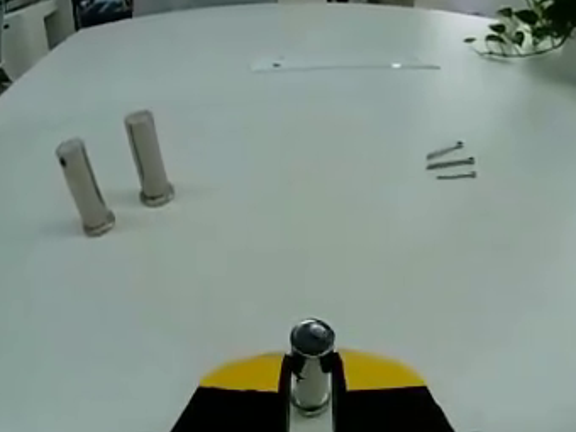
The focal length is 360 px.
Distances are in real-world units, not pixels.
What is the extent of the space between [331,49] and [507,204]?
1.297 feet

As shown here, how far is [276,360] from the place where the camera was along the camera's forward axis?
0.104m

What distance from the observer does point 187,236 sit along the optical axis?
223 mm

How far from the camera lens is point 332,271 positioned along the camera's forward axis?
203 mm

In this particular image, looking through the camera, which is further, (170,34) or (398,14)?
(398,14)

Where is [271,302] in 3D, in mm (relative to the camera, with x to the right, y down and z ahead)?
(-9, 46, 188)

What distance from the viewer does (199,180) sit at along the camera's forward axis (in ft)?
0.876

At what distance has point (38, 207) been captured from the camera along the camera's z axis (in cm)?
24.3

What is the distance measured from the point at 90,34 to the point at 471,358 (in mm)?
991

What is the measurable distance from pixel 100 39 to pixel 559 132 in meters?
0.889

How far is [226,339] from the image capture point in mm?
171

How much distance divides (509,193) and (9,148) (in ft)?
1.688

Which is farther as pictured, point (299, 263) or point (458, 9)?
point (458, 9)

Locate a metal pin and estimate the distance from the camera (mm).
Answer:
(312,363), 109 mm

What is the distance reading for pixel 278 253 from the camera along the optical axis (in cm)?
21.4

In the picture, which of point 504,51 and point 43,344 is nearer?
point 43,344

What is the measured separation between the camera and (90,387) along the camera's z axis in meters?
0.144

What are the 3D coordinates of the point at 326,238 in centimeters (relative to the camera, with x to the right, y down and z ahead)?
(2.4, 1.4, 22.3)
